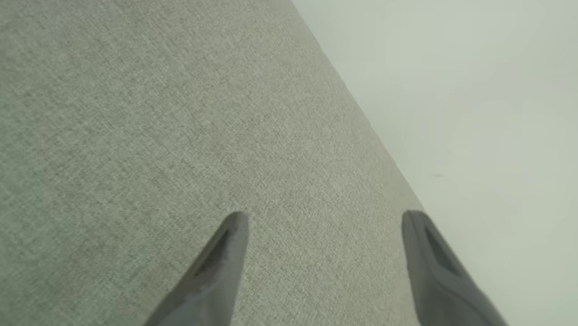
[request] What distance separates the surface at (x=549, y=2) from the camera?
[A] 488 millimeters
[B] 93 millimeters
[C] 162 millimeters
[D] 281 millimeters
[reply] A
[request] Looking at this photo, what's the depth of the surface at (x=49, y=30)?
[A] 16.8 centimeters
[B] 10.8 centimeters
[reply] A
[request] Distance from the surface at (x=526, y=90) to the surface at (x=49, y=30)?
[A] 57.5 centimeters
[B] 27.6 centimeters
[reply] A
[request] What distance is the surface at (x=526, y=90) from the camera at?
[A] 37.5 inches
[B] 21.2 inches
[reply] B
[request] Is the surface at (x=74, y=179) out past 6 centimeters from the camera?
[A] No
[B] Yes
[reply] B
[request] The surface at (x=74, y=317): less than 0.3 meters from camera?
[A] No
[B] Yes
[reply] B
